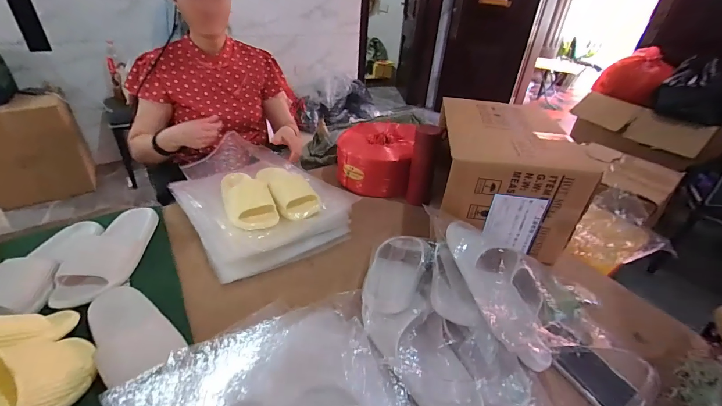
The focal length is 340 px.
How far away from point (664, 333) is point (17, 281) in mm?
1151

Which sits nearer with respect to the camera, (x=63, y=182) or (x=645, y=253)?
(x=645, y=253)

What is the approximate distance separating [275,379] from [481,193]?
497 mm

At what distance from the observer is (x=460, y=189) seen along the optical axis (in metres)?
0.68

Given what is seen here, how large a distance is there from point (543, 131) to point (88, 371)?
0.95 metres

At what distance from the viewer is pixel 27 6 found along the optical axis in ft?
5.23

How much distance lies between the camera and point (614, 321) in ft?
2.15

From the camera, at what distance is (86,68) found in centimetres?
180.7

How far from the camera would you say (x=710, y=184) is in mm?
1223

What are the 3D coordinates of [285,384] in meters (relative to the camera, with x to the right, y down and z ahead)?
(-0.112, 0.268, 0.499)

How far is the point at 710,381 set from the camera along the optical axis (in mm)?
527

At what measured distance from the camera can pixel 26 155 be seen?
1.61m

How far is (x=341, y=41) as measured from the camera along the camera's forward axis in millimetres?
2407

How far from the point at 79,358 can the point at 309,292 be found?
1.208 feet

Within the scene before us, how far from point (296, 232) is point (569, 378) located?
0.55m

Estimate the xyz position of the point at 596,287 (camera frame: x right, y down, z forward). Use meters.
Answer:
(0.493, 0.176, 0.708)

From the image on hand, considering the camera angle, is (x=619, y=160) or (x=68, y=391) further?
(x=619, y=160)

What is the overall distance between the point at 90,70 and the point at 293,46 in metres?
1.17

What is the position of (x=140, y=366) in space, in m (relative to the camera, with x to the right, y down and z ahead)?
(-0.319, 0.236, 0.489)

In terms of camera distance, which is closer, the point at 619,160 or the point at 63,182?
the point at 619,160

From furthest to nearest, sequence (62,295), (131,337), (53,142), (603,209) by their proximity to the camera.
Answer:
(53,142), (603,209), (62,295), (131,337)

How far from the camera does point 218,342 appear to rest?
1.776 feet

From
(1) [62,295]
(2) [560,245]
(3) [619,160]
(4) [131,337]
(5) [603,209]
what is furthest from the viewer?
(3) [619,160]
